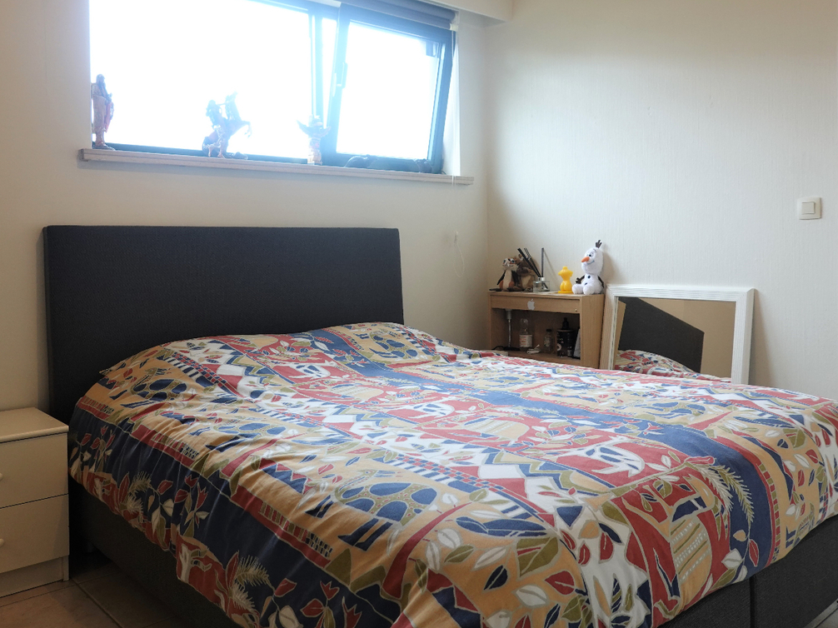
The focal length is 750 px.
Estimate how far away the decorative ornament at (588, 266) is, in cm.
351.2
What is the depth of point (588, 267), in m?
3.451
